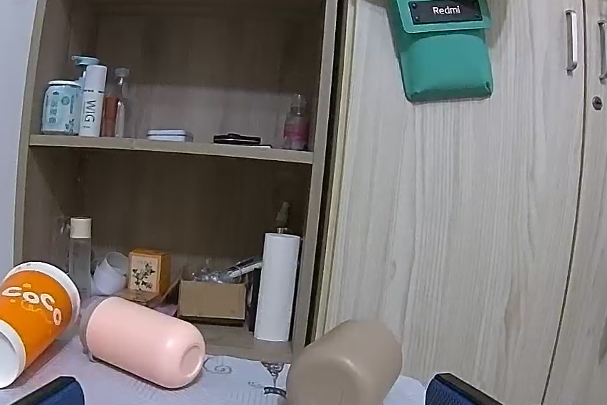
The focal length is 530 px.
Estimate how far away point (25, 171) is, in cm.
80.1
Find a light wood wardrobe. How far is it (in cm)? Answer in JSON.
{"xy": [581, 193], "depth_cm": 69.6}
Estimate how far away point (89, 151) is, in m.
1.057
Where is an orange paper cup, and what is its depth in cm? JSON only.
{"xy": [20, 323], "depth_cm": 40.7}
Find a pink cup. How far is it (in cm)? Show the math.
Location: (146, 343)
Edges: (129, 375), (153, 309)
Span in pixels = √((153 - 129)² + (375 - 309)²) = 70 px
Actual span ≈ 6.3 cm
Depth = focal length · actual span / span in pixels = 530 · 6.3 / 70 = 47.7 cm
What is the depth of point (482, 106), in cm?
68.8
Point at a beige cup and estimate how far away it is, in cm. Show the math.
Location: (344, 376)
Edges: (303, 350), (384, 400)
Span in pixels = √((384 - 303)² + (400 - 350)²) = 95 px
Actual span ≈ 7.3 cm
Depth = focal length · actual span / span in pixels = 530 · 7.3 / 95 = 40.7 cm
